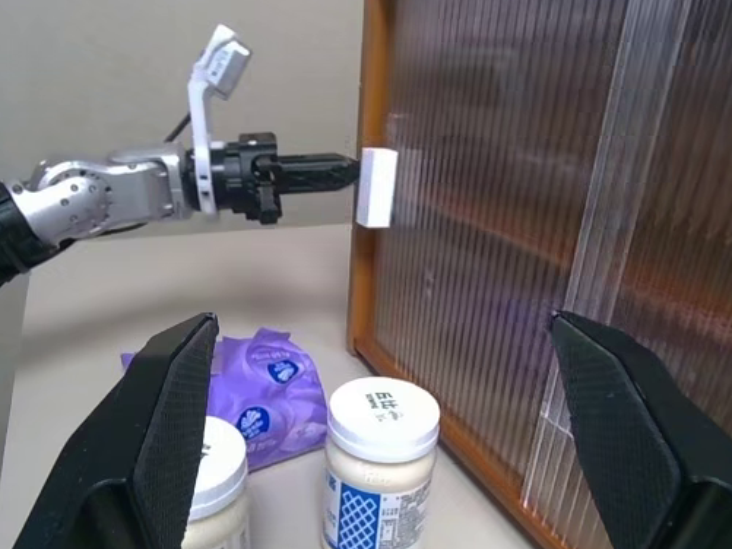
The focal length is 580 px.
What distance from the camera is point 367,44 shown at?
0.418m

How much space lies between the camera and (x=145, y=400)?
7.5 cm

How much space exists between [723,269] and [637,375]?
162mm

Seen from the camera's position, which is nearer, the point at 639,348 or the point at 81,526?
the point at 81,526

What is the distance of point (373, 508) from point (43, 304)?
0.423 meters

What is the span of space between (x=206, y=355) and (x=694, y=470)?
75mm

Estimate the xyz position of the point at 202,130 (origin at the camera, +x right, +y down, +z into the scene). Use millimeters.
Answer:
(-112, -99, 393)

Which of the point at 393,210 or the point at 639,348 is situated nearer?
the point at 639,348

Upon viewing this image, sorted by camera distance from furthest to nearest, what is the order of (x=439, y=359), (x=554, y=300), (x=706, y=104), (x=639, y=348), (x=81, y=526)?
(x=439, y=359) → (x=554, y=300) → (x=706, y=104) → (x=639, y=348) → (x=81, y=526)

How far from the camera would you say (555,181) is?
278 millimetres

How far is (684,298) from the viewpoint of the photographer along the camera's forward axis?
0.230 meters

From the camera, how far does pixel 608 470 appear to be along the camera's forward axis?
8.5cm

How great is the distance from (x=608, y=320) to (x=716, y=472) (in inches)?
7.95

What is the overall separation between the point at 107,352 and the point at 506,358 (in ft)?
1.080

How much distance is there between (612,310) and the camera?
255mm

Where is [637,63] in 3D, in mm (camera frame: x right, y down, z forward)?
(107, -83, 233)

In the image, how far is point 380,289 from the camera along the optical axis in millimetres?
454

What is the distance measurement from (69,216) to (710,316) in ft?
1.190

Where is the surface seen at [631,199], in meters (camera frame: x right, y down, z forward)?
(0.110, -0.031, 0.243)

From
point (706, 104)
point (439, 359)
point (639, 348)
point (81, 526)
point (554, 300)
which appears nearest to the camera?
point (81, 526)

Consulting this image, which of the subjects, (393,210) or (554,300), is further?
(393,210)

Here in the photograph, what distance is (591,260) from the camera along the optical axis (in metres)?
0.262

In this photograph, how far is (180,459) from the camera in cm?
8.2
